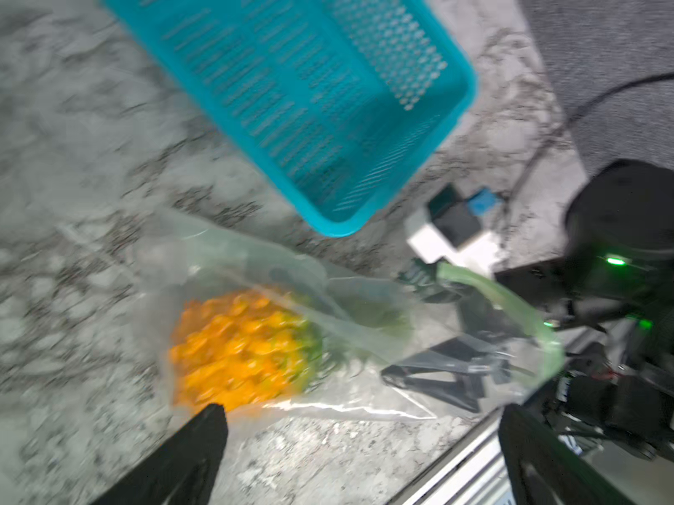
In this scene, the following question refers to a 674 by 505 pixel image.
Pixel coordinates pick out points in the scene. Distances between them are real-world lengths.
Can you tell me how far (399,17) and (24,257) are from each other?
0.445m

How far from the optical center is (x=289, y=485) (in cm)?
32.4

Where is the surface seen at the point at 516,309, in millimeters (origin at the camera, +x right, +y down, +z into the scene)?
(117, 35, 174)

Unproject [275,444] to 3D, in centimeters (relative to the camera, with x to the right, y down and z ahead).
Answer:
(-6.9, 20.5, 32.4)

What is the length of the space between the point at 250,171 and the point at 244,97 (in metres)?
0.083

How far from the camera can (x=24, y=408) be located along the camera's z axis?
0.277 meters

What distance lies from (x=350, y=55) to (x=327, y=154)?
0.136 meters

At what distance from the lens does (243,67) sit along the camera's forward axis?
13.75 inches

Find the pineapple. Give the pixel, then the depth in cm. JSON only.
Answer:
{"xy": [242, 349], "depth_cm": 23.6}

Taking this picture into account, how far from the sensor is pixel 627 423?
30.6 centimetres

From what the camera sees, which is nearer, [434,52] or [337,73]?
[434,52]

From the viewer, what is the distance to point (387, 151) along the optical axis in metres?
0.373

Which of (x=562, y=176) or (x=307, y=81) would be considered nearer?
(x=307, y=81)

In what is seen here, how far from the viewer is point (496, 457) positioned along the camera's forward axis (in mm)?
388

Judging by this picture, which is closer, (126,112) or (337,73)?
(126,112)

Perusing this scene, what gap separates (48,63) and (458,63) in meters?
0.423

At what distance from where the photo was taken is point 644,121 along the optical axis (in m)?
0.437

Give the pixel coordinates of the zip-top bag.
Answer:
(250, 262)

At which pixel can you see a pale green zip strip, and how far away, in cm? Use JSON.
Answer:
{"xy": [509, 301], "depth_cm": 17.8}

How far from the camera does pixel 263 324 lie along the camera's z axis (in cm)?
24.3
